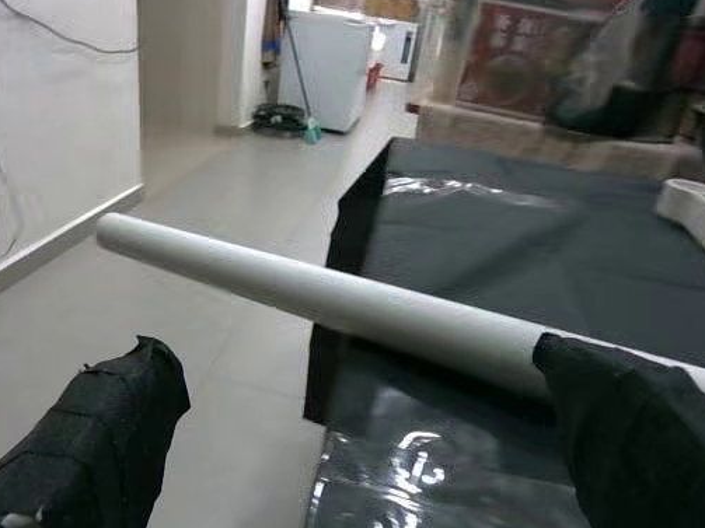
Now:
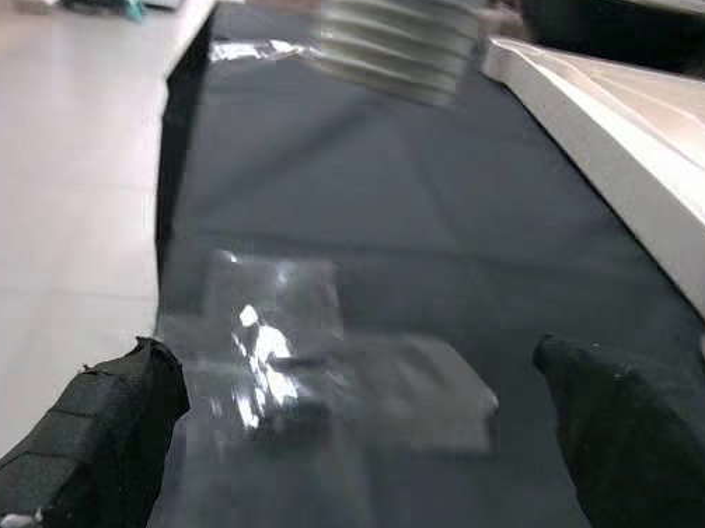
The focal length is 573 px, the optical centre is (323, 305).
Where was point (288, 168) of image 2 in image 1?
hidden
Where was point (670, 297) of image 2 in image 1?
out of view
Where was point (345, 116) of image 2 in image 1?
[509, 251]
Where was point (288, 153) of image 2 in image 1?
[452, 284]
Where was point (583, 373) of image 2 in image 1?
on the gripper
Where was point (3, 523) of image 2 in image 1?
on the gripper
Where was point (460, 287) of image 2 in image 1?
hidden
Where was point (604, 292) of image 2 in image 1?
out of view
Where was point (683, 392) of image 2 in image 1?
on the gripper
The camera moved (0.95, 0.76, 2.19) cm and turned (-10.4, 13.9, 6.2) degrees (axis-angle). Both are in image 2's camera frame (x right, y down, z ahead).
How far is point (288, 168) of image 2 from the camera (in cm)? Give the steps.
Same point in image 1: hidden, so can't triangulate
Depth by eye ≈ 33.0 cm
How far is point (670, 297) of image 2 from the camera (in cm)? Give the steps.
Same point in image 1: out of view, so can't triangulate
Depth by eye ≈ 28.3 cm
